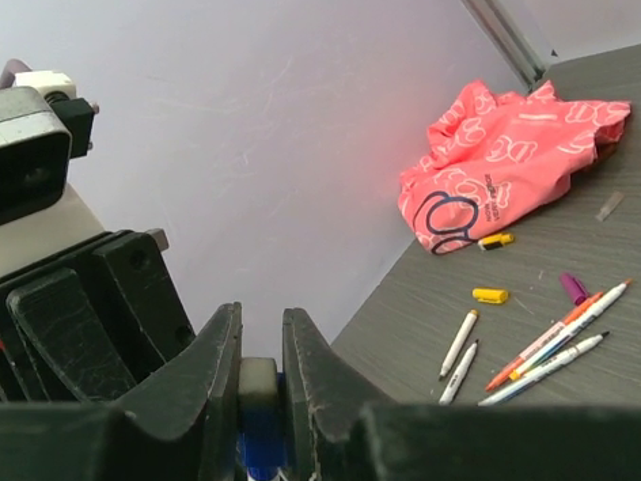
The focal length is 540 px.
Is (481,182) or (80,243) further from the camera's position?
(481,182)

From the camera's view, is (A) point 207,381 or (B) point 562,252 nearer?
(A) point 207,381

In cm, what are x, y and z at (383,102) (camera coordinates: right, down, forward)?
(9.3, -20.8, 82.3)

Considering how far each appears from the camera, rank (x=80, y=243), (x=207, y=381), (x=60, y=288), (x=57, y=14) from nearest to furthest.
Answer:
(x=207, y=381)
(x=60, y=288)
(x=80, y=243)
(x=57, y=14)

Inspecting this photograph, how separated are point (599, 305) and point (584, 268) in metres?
0.060

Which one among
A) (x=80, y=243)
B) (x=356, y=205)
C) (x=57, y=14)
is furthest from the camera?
(x=356, y=205)

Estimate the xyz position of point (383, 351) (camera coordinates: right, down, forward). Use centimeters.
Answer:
(7.7, 13.8, 67.1)

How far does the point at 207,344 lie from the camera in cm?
10.8

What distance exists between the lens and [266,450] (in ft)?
0.423

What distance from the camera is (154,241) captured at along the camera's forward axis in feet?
0.637

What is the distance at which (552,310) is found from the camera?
53.6cm

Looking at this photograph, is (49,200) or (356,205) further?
(356,205)

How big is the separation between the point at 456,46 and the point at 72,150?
0.791 meters

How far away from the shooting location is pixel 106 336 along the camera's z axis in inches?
6.76

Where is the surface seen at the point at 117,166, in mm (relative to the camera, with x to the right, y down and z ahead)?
(-262, -96, 670)

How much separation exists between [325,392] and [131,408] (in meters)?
0.030

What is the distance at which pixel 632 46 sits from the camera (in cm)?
74.9

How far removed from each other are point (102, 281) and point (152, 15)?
583 millimetres

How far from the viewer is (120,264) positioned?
18.3 cm

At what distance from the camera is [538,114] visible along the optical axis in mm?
680

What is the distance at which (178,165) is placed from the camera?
2.307ft

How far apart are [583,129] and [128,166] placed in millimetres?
551

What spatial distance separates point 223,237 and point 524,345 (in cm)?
40.8
